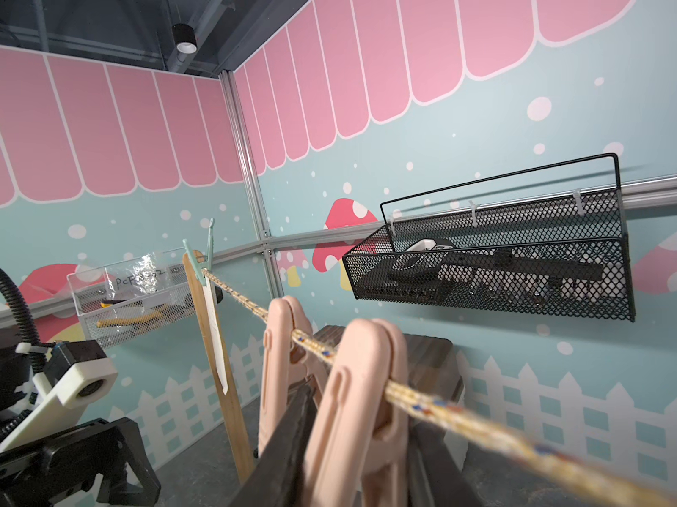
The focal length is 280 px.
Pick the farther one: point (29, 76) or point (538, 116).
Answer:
Point (29, 76) lies farther out.
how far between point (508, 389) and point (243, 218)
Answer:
Just about 83.6 cm.
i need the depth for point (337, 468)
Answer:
Point (337, 468) sits about 6.5 cm away.
